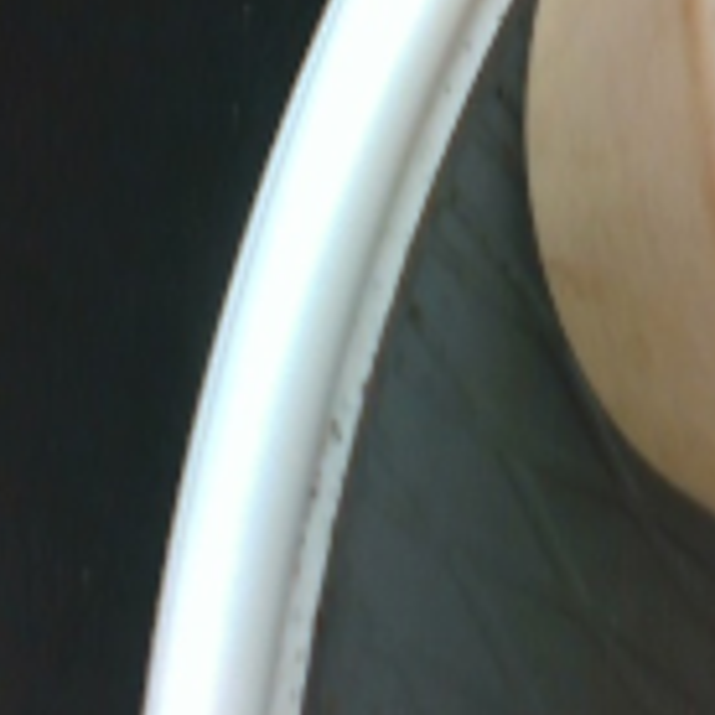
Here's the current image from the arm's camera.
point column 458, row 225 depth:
148 millimetres
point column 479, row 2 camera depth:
146 millimetres
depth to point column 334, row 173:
141 millimetres
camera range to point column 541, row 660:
148 millimetres
